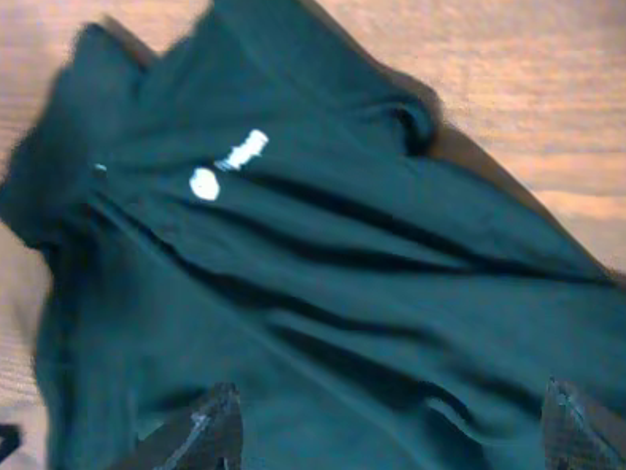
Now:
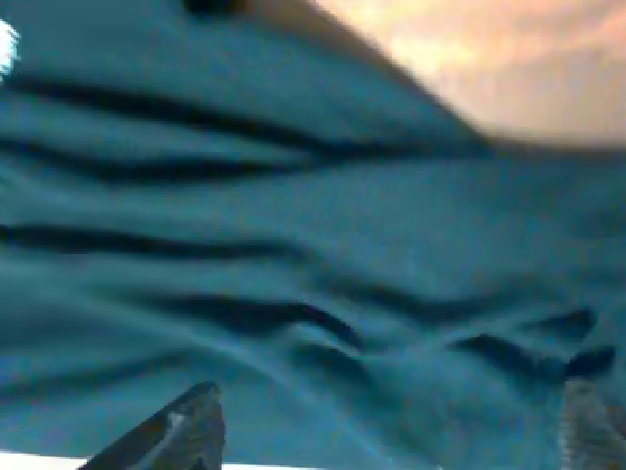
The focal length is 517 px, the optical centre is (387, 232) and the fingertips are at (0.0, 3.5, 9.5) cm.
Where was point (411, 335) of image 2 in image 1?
[522, 426]
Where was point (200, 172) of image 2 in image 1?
[371, 262]
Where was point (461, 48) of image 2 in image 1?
[595, 204]
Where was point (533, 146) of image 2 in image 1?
out of view
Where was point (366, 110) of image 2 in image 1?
[514, 237]
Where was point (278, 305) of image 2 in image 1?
[413, 381]
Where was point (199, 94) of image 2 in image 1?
[389, 205]
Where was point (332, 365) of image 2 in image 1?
[453, 442]
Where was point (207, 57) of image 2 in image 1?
[401, 181]
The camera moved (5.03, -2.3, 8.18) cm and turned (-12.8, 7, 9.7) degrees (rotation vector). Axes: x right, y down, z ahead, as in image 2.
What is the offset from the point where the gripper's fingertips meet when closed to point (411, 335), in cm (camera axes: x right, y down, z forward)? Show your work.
In image 1: (522, 426)
Lens distortion: small
With the camera's turn undone = (522, 426) rotated by (12.8, -7, -9.7) degrees = (470, 282)
Parallax in x = 470 - 411 = 59 px
Pixels from centre = 470 - 387 = 83 px
Depth = (focal length * move right - pixels from centre * move ahead) / parallax = (517 * 5.03 - 83 * 8.18) / 59 = (2600.51 - 678.94) / 59 = 1921.57 / 59 = 32.6 cm
Right of the camera = (x - centre x) * depth / focal length = (411 - 387) * 32.6 / 517 = 1.5 cm
Down from the camera = (y - centre y) * depth / focal length = (335 - 232) * 32.6 / 517 = 6.5 cm
Offset = (right, down, depth) - fingertips = (1.5, 6.5, 32.6) - (0.0, 3.5, 9.5) = (1.5, 3.0, 23.1) cm
Between the fingers? no
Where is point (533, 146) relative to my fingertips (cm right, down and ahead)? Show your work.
In image 1: out of view, so can't triangulate
Estimated depth: about 28.6 cm
Right of the camera = (x - centre x) * depth / focal length = (533 - 387) * 28.6 / 517 = 8.1 cm
Down from the camera = (y - centre y) * depth / focal length = (146 - 232) * 28.6 / 517 = -4.8 cm
Offset = (right, down, depth) - fingertips = (8.1, -4.8, 28.6) - (0.0, 3.5, 9.5) = (8.1, -8.3, 19.1) cm
Between the fingers? no
